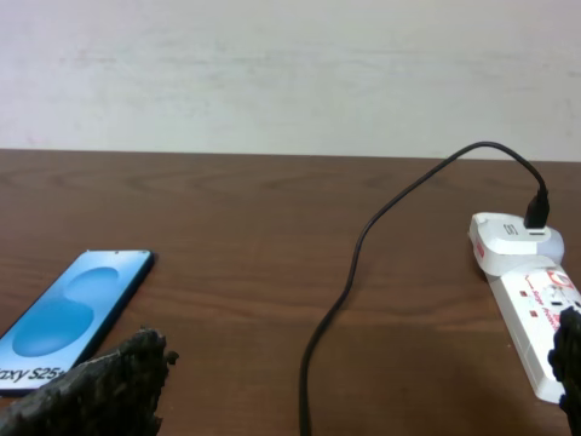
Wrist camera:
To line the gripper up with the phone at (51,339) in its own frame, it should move 22.2 centimetres to the left and 13.5 centimetres down.
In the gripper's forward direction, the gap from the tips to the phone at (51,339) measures 15.5 centimetres.
